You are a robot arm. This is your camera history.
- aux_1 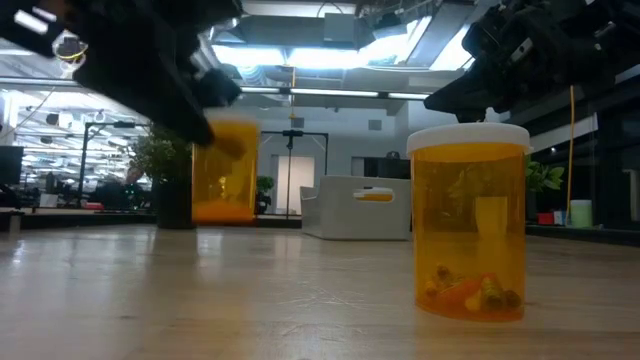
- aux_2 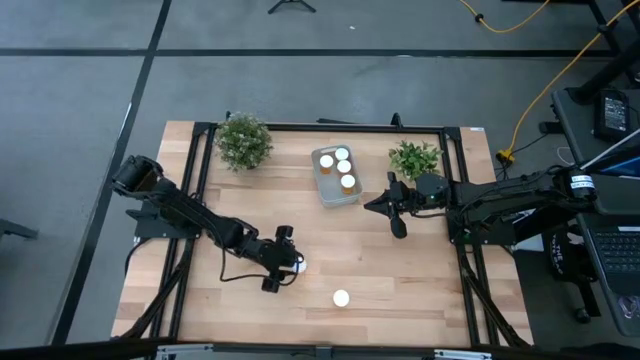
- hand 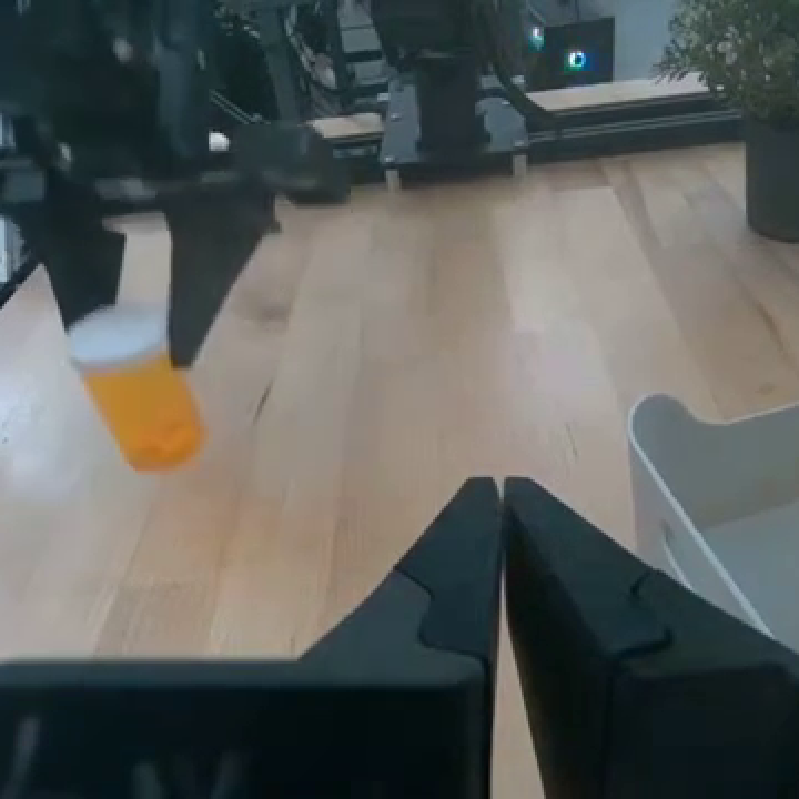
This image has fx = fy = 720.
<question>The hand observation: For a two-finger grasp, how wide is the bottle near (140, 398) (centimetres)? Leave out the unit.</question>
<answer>4</answer>
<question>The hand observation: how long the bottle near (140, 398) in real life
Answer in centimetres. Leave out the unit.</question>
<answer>8</answer>
